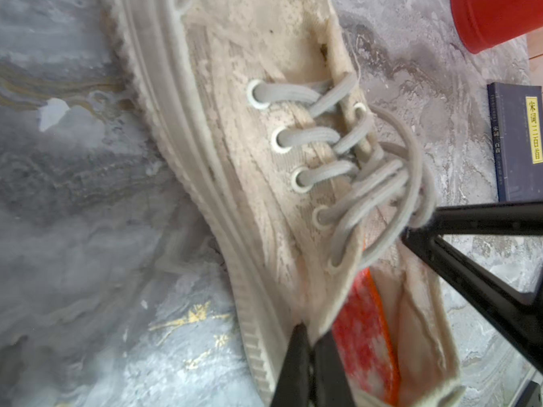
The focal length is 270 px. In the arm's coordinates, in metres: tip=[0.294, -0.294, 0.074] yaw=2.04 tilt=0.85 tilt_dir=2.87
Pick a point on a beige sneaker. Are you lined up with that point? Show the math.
Beige sneaker: pixel (234, 54)
Spot straight below the gripper: (243, 294)
Error right in the picture ≈ -0.027 m
Error up in the picture ≈ 0.093 m
Picture right, in the arm's axes = (cos(yaw), sin(yaw)) = (cos(2.04), sin(2.04)) = (-0.452, 0.892)
Picture up, in the arm's axes = (-sin(yaw), cos(yaw)) = (-0.892, -0.452)
Move = error right · picture right + error up · picture up = -0.027 · (-0.452, 0.892) + 0.093 · (-0.892, -0.452) = (-0.071, -0.066) m
New position = tip + move = (0.294, -0.294) + (-0.071, -0.066) = (0.223, -0.360) m
Distance to move = √((-0.071)² + (-0.066)²) = 0.097 m
Lined up (within 0.02 m)? 0.097 ≥ 0.02, so no
